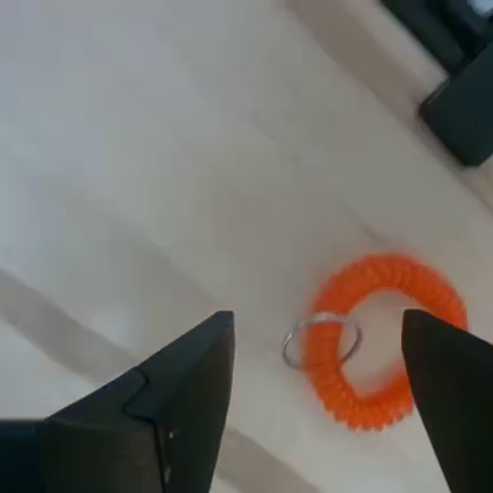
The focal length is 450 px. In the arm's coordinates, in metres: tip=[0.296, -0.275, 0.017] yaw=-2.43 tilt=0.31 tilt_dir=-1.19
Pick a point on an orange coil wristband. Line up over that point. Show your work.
Orange coil wristband: pixel (385, 271)
Going straight down, the gripper lands at: (307, 307)
Gap right in the image ≈ 0.024 m
Gap up in the image ≈ 0.011 m
Image right, in the arm's axes = (cos(yaw), sin(yaw)) = (cos(-2.43), sin(-2.43)) = (-0.757, -0.653)
Image up, in the arm's axes = (-sin(yaw), cos(yaw)) = (0.653, -0.757)
Move = gap right × image right + gap up × image up = 0.024 × (-0.757, -0.653) + 0.011 × (0.653, -0.757) = (-0.011, -0.024) m
New position = tip + move = (0.296, -0.275) + (-0.011, -0.024) = (0.285, -0.299) m
Distance to move = √((-0.011)² + (-0.024)²) = 0.026 m
Already lined up (within 0.02 m)? 0.026 ≥ 0.02, so no
